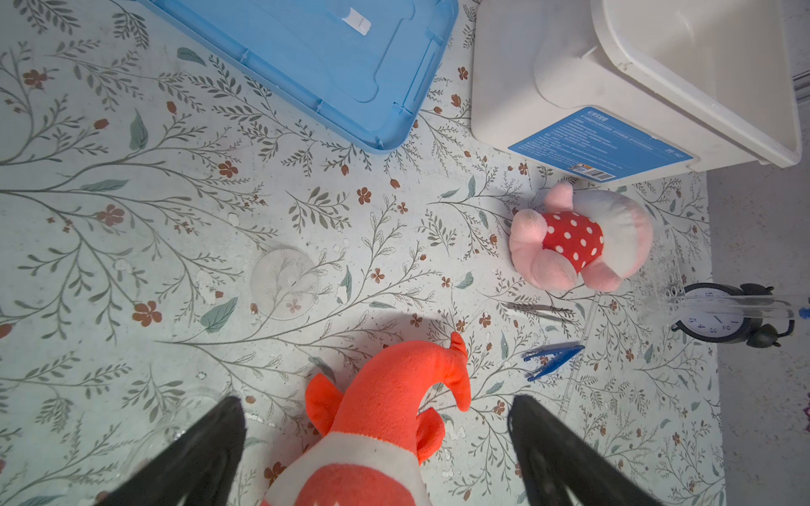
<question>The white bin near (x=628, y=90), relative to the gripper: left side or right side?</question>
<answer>Right.</answer>
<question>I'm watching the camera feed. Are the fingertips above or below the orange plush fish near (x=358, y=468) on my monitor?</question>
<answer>Above.</answer>
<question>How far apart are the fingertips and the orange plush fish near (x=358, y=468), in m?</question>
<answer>0.133 m.</answer>
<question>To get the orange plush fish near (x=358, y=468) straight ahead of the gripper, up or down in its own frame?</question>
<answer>Down.</answer>
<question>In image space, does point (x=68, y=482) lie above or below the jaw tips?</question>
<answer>Below.</answer>
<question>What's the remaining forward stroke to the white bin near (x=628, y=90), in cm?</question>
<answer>20.2 cm.</answer>
